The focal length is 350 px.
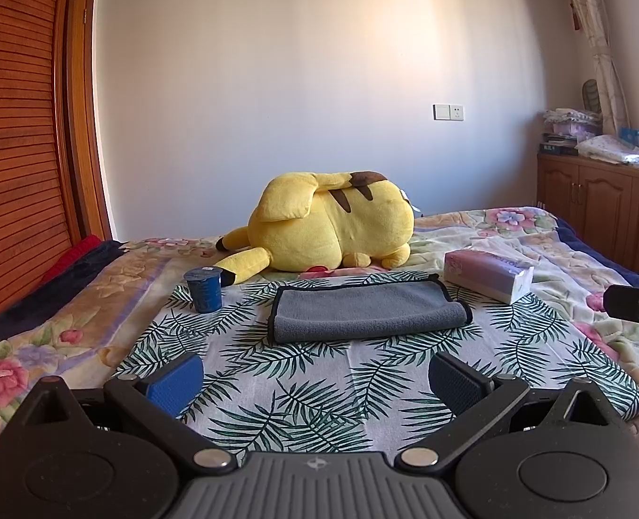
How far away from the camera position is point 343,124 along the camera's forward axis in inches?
65.54

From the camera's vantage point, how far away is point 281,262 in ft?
2.477

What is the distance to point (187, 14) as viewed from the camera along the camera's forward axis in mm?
1429

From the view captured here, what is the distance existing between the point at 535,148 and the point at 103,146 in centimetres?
245.0

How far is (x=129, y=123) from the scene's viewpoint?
1607 mm

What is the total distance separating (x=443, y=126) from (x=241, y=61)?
1085 mm

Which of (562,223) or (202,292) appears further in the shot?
(562,223)

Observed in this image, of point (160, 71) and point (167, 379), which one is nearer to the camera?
point (167, 379)

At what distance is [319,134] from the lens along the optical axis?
1.678 metres

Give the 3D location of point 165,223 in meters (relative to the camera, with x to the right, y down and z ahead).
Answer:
(-0.844, -0.205, 1.801)

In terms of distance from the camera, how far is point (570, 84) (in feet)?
5.055

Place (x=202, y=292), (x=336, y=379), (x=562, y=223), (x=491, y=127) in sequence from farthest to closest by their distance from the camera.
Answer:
(x=491, y=127) → (x=562, y=223) → (x=202, y=292) → (x=336, y=379)

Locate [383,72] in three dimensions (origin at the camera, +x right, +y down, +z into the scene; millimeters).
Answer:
(323, -949, 1580)

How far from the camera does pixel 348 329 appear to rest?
47.2 centimetres

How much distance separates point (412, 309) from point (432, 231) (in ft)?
1.781

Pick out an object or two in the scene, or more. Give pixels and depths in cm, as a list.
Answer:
- palm-leaf cloth (315, 395): 36.6 cm
- bed (551, 240): 88.1 cm
- yellow plush (329, 226): 77.2 cm
- grey towel (369, 313): 52.1 cm
- blue cup (205, 289): 56.2 cm
- tissue pack (487, 275): 55.6 cm

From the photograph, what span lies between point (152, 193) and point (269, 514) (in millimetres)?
1961

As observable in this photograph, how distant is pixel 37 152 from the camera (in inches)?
25.05
